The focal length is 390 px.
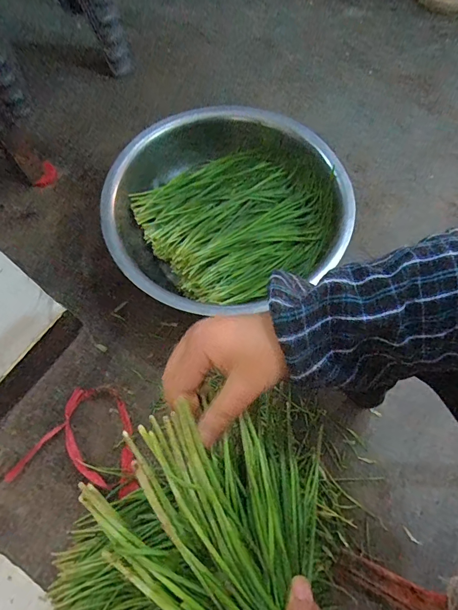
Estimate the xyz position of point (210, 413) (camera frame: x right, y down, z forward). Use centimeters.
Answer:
(-1.3, 7.7, 27.4)

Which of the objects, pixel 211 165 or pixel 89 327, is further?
pixel 211 165

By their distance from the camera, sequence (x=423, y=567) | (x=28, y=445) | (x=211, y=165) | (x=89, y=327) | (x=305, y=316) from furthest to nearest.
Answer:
(x=211, y=165) > (x=89, y=327) > (x=28, y=445) > (x=423, y=567) > (x=305, y=316)

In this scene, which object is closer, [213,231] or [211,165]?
[213,231]

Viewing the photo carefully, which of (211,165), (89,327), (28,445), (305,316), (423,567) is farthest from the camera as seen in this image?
(211,165)

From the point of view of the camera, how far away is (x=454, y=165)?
39.25 inches

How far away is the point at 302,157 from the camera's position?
870mm

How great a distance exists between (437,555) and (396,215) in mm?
715

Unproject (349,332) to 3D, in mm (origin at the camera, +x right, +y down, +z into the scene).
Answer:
(85, 19, 274)

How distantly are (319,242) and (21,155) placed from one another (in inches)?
28.34

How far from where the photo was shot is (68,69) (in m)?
1.123

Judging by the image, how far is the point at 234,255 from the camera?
78.4 centimetres

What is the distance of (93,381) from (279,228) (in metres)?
0.504

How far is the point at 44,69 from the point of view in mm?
1098

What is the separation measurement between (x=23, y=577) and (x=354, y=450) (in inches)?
24.65

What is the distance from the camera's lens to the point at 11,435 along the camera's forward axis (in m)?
0.743

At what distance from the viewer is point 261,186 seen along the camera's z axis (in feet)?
2.907

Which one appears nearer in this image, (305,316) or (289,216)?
(305,316)

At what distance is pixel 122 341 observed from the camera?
2.693 ft

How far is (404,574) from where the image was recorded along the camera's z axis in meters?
0.652

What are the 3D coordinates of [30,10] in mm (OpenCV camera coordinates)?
(-527, -784, 1030)

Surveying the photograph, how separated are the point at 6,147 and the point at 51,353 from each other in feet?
1.594

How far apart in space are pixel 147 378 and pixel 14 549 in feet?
1.208
